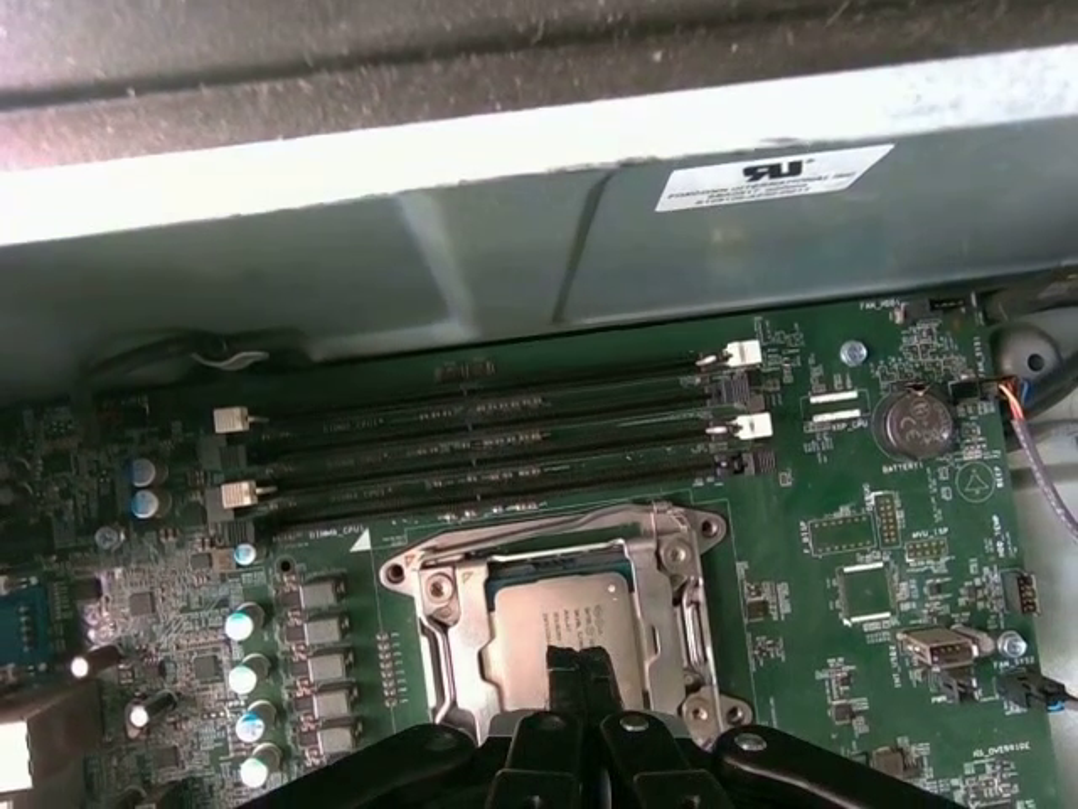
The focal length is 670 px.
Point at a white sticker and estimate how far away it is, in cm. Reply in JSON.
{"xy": [821, 172], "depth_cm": 9.5}
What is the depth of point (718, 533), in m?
0.199
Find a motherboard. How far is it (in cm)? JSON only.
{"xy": [253, 557], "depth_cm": 18.8}
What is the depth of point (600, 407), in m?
0.197
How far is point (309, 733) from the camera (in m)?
0.192
